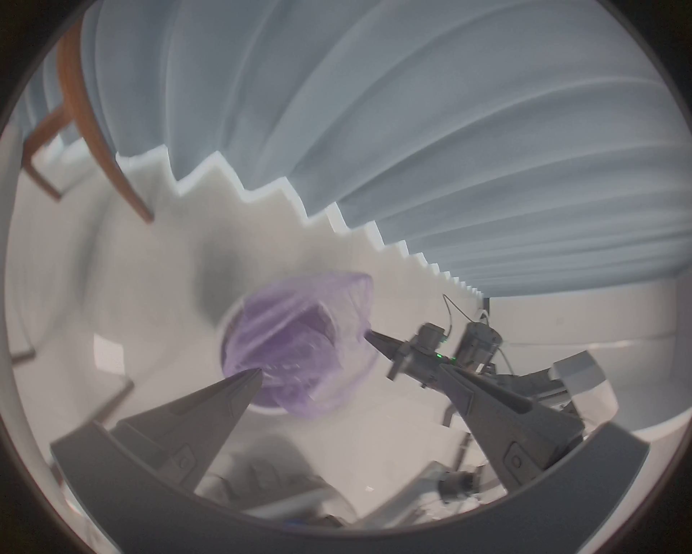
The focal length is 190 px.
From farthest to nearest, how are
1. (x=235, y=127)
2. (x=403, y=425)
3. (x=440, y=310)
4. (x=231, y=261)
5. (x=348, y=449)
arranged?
(x=440, y=310) > (x=403, y=425) > (x=348, y=449) > (x=231, y=261) > (x=235, y=127)

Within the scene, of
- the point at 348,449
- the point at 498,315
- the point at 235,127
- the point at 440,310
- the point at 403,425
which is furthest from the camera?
the point at 498,315

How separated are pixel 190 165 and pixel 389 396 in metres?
1.163

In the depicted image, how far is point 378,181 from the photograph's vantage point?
1.555 ft

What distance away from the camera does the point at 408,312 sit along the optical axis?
3.079ft

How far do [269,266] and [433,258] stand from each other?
0.869 m

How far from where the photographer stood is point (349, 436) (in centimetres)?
63.9

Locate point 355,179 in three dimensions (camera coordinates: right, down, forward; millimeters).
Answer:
(23, -223, 393)

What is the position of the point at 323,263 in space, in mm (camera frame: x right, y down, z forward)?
(-78, -49, 655)

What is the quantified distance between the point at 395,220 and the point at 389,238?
96 millimetres

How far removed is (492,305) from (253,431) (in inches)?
96.33

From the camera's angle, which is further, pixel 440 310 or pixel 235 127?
pixel 440 310

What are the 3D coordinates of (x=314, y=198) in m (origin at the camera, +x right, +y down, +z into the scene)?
(-0.089, -0.227, 0.510)

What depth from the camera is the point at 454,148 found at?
0.308 meters

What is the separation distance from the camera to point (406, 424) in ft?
2.914

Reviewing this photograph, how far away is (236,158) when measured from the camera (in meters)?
0.389

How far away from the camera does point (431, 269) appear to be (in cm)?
113.2

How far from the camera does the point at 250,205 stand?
0.496 m

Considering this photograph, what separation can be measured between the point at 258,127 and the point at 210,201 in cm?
25.4

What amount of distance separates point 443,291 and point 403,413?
838 millimetres

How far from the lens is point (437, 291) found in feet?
3.831

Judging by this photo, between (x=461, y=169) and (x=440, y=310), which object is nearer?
(x=461, y=169)
